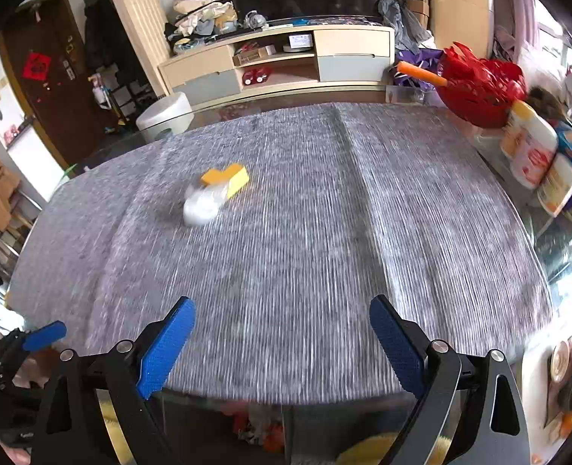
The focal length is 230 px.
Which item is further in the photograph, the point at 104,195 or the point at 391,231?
the point at 104,195

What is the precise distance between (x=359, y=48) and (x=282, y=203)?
1.375 m

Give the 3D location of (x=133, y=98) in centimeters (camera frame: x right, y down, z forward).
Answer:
(-134.9, -121.3, 149.0)

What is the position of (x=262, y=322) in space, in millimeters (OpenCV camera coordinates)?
(-18, 69, 168)

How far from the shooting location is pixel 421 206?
0.676ft

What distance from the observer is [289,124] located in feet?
1.074

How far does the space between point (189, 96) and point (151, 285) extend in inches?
60.19

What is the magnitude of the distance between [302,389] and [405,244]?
0.473 ft

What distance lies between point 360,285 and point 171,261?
0.589 feet

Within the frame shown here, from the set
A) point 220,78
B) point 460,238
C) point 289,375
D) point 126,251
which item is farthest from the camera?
point 220,78

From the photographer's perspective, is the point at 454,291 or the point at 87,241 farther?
the point at 87,241

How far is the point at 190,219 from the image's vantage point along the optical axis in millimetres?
212

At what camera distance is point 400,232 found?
0.633 feet

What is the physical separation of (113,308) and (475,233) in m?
0.385

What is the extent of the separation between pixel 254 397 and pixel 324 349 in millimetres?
62

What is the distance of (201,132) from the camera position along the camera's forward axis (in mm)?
364

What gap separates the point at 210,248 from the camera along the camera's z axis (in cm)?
21.7

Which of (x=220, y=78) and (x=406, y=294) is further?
(x=220, y=78)

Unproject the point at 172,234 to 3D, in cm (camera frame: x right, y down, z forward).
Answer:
(-12.6, 0.1, 23.6)

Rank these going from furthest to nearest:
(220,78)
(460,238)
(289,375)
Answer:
(220,78), (460,238), (289,375)

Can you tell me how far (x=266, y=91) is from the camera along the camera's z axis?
129.3 cm

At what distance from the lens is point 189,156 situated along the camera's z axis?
1.067 feet

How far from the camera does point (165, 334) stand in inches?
2.98
